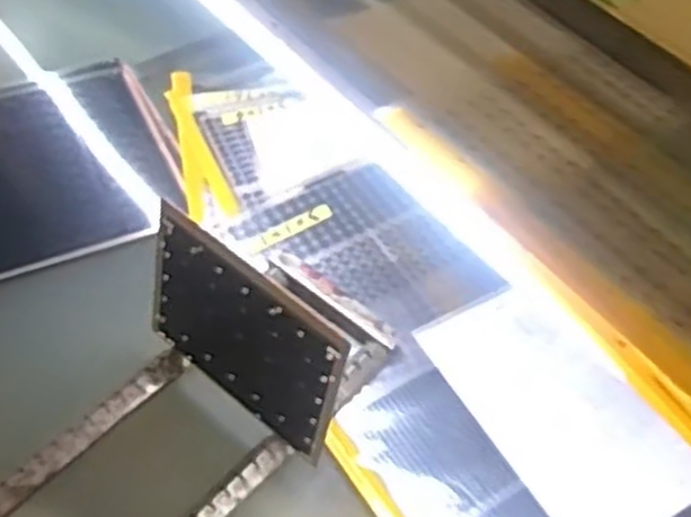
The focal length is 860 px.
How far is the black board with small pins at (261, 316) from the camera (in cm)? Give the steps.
Edge pixels: (164, 200), (314, 459)
Actual size: about 28.7 cm
Size in pixels = sqrt((314 - 164)^2 + (459 - 200)^2) = 299 px
Depth = focal length * actual size / size in pixels = 860 * 28.7 / 299 = 82.5 cm
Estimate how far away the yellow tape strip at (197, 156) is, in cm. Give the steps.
Edge pixels: (174, 71), (229, 217)
Actual size: about 20.6 cm
Size in pixels = sqrt((229 - 174)^2 + (217 - 71)^2) = 156 px
Depth = focal length * actual size / size in pixels = 860 * 20.6 / 156 = 113.6 cm
